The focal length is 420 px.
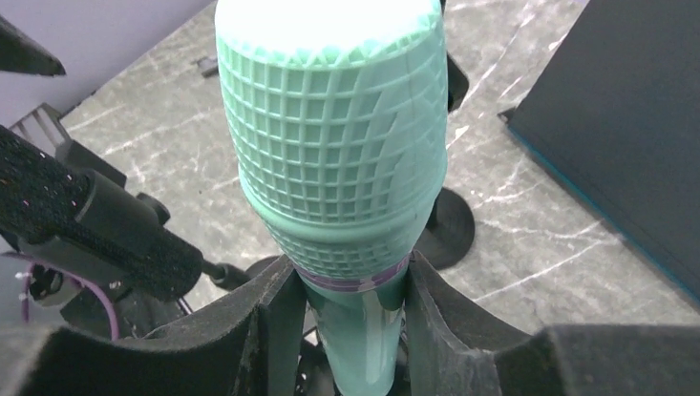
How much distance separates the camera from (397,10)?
0.06 meters

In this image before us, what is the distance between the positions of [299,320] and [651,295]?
473 mm

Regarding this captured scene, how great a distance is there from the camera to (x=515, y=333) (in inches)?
2.95

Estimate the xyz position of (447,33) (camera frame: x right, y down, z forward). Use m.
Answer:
(0.150, -0.252, 0.632)

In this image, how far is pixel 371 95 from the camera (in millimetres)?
65

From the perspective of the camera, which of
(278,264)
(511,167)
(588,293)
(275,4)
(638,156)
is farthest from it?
(511,167)

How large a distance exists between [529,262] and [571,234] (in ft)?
0.20

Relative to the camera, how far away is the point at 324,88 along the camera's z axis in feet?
0.21

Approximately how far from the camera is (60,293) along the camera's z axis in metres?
0.57

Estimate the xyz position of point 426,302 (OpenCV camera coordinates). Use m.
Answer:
(0.017, 0.024, 0.093)

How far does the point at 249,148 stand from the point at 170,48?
0.76 m

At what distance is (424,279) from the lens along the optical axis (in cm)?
10.9

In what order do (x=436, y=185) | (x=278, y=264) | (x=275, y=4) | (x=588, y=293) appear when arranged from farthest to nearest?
(x=588, y=293), (x=278, y=264), (x=436, y=185), (x=275, y=4)

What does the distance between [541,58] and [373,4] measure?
0.61m

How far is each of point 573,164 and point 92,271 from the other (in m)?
0.48

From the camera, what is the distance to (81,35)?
68.6 centimetres

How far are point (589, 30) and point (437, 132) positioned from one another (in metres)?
0.43

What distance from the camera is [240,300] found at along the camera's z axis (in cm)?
9.6

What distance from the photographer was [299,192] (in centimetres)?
7.9

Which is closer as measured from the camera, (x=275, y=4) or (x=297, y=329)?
(x=275, y=4)

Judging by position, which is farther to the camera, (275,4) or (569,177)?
(569,177)

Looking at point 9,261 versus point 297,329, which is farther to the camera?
point 9,261

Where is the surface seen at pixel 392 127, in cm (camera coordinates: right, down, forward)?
(0.7, -1.2, 7.0)
